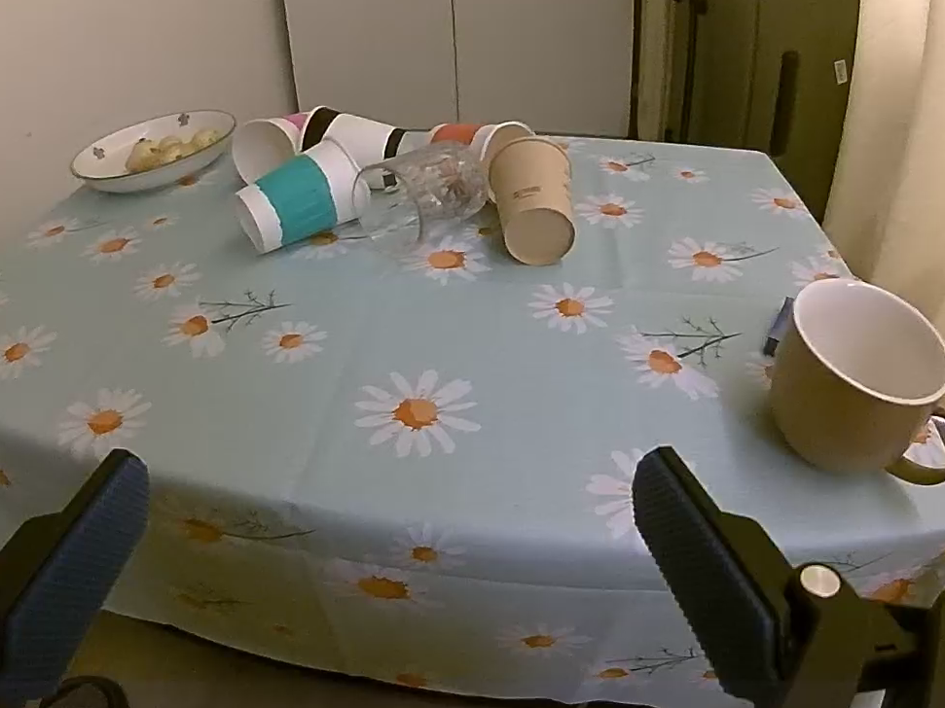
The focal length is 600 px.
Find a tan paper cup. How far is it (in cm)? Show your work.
Position in the image: (532, 183)
Opposite edges: (498, 203), (570, 198)
Apparent span = √((570 − 498)² + (203 − 198)²) = 72 px
True span ≈ 5.3 cm
Depth = focal length × true span ÷ apparent span = 600 × 5.3 ÷ 72 = 44.2 cm
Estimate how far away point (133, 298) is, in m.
0.437
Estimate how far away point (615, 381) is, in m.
0.321
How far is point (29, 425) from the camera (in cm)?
32.6
